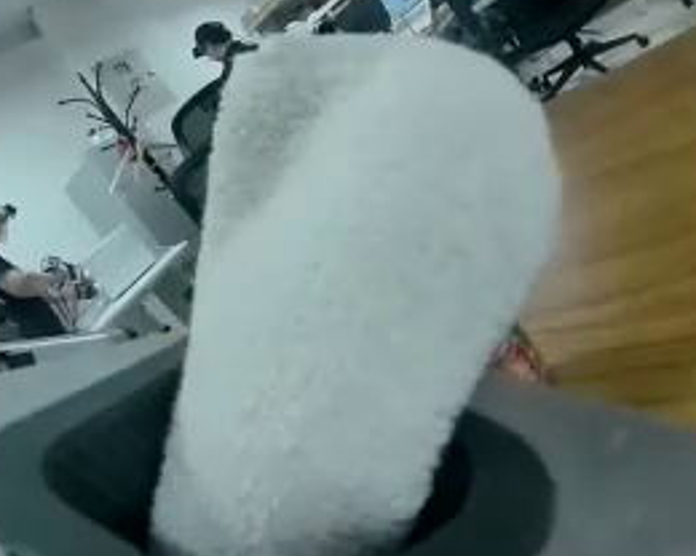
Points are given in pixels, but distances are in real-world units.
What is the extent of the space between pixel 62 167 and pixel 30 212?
0.38 meters

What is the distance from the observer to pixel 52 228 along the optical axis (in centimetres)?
212.7

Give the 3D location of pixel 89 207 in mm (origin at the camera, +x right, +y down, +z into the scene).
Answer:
(-1572, -350, 2159)

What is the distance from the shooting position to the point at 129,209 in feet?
6.57

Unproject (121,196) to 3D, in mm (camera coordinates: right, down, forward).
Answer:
(-1219, -384, 1956)

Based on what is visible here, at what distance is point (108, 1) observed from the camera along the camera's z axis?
233.4 centimetres

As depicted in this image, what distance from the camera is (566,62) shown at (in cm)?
190.8

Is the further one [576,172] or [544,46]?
[544,46]

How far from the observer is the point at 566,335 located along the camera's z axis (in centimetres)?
31.3

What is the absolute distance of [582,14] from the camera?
1.53 m

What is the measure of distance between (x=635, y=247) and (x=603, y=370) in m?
0.11

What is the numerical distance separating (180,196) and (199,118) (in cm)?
22.5

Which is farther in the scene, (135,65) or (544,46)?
(135,65)

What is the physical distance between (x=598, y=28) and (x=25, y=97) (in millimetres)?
3928

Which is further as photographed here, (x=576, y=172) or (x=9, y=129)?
(x=9, y=129)

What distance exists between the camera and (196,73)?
9.275 feet

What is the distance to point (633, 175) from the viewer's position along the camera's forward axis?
1.190ft

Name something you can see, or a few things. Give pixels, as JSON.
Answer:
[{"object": "cloth", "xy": [343, 282]}]
